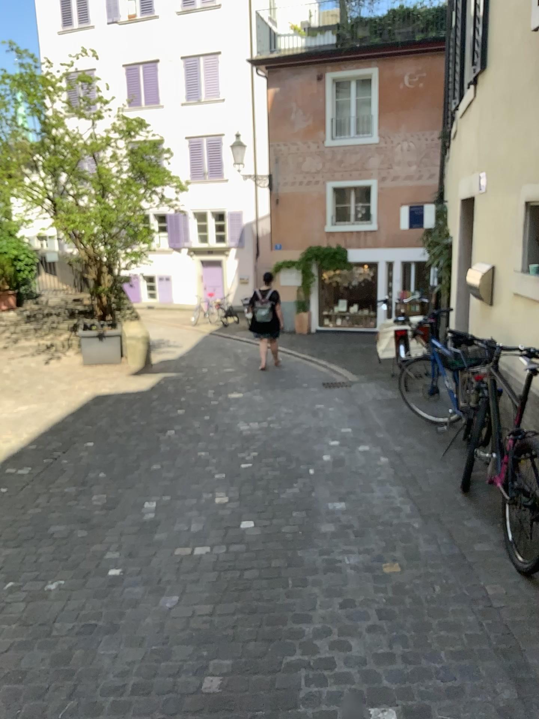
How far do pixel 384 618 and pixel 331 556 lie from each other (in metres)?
0.62

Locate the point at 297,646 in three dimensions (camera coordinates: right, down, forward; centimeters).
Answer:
(11, 118, 247)

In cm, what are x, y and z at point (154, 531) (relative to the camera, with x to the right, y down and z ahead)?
(-70, 105, 366)

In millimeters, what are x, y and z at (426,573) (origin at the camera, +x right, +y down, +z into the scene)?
(773, 1067, 2998)

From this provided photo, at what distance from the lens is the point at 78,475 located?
187 inches

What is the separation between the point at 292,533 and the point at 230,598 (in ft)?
2.42

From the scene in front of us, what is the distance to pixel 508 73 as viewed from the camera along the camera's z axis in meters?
4.39

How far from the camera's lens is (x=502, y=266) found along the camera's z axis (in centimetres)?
464

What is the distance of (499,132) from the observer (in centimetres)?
460

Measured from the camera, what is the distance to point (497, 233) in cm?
478

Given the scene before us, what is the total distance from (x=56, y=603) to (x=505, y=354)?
11.1 feet

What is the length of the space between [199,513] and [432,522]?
1446 millimetres

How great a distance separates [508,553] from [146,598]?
1860 millimetres

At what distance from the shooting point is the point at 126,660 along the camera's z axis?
2.45 meters

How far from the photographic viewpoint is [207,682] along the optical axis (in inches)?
90.0

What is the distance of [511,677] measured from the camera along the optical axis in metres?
2.25

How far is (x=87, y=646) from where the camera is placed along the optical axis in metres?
2.56
